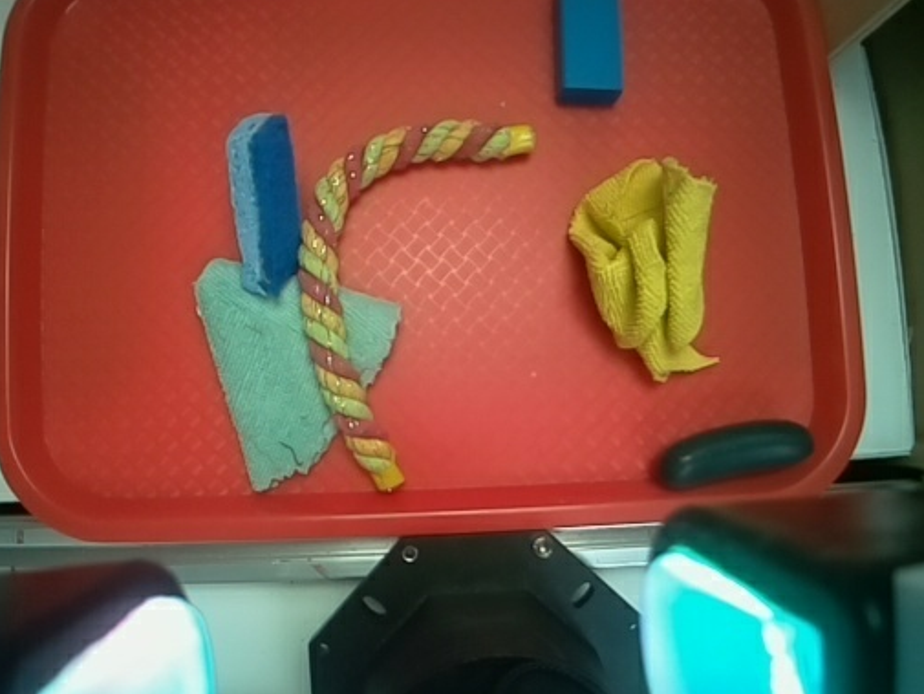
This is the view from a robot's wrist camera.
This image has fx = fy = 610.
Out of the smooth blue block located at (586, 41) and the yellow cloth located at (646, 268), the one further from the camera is the smooth blue block.
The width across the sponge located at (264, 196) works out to 3cm.
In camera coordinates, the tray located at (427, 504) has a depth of 27cm.
